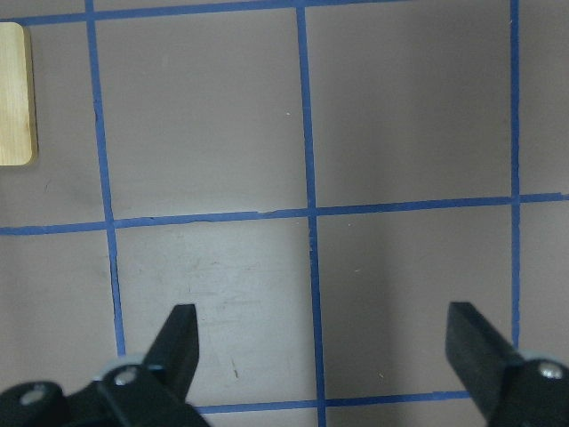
- What's the distance from my viewpoint to point x=519, y=215, in centimetres? Just the number.
= 49.4
- Tell me the distance between point x=368, y=366 and point x=94, y=26. Give it in centimetres. Just the number.
= 51.6
- Give an estimate of the distance between point x=412, y=335 and point x=444, y=379. Give it in centimetres. Just the number.
= 7.0
- From this vantage point, how far off is point x=253, y=88, in centimetres? Just the number.
= 48.2
